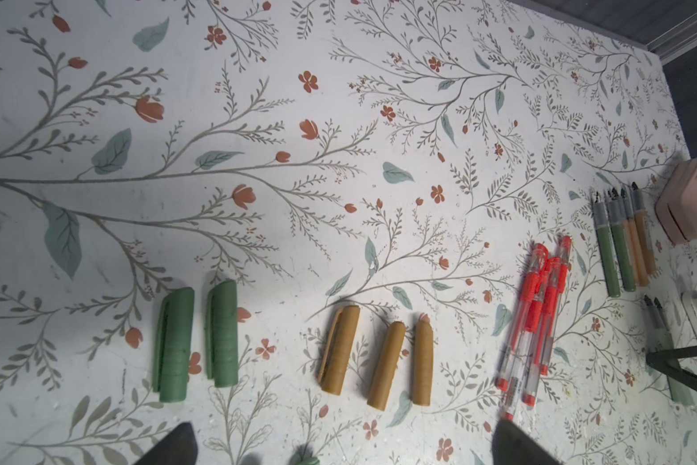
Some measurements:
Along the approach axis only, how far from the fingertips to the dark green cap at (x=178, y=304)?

7.8 centimetres

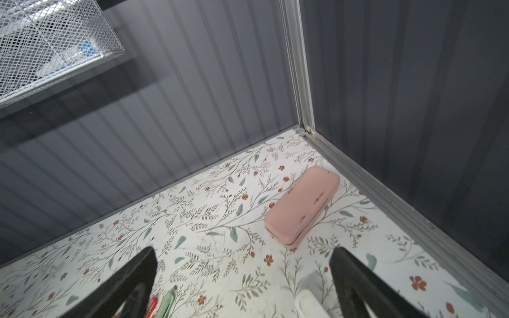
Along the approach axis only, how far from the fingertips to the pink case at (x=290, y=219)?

17.4 centimetres

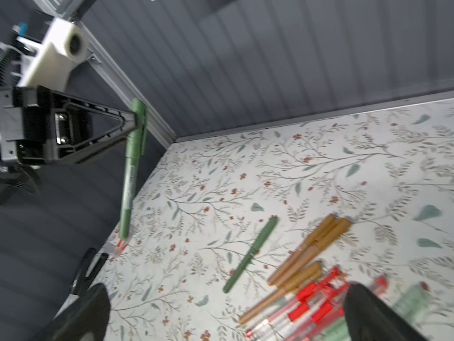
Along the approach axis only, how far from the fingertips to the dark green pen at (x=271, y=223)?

26.7 centimetres

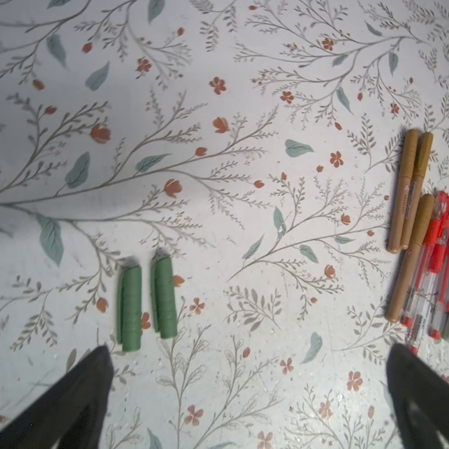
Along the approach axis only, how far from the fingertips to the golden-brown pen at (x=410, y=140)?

24.4 centimetres

